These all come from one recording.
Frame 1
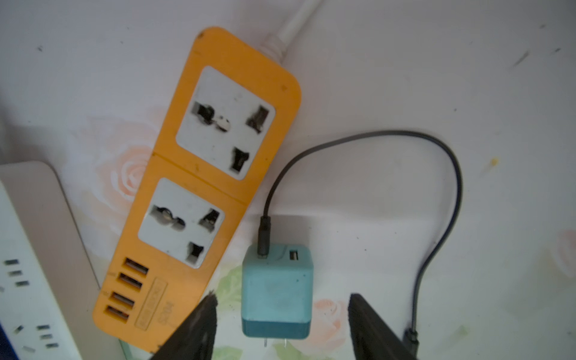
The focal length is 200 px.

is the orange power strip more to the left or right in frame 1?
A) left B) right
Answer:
A)
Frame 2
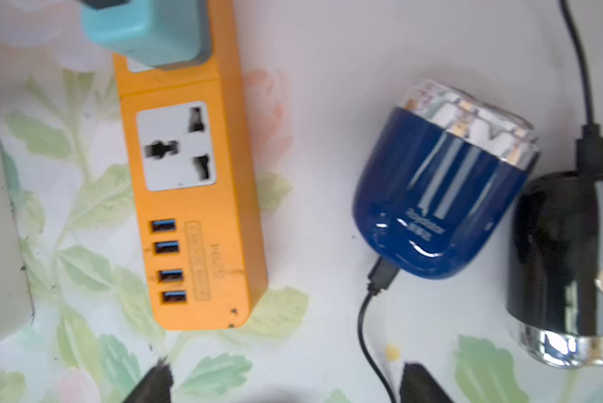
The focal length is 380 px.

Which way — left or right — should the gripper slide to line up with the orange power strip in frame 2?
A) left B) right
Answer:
A)
